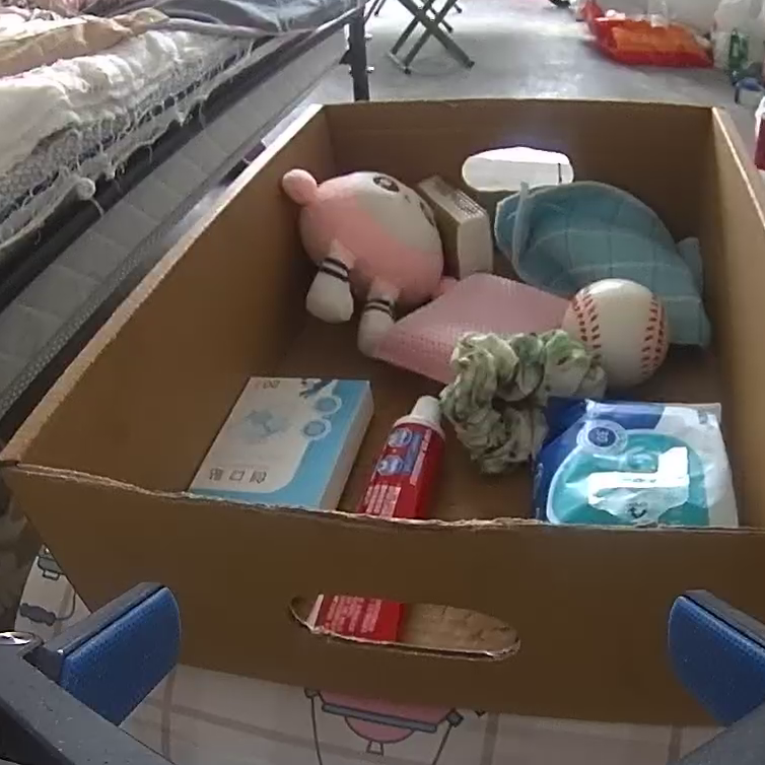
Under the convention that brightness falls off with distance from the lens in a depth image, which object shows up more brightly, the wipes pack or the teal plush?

the wipes pack

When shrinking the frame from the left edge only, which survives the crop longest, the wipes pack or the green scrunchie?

the wipes pack

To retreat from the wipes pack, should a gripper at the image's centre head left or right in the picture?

left

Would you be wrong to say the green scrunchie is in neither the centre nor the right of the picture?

yes

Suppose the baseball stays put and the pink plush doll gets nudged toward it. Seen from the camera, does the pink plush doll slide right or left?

right

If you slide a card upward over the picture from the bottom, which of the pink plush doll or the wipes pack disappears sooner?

the wipes pack

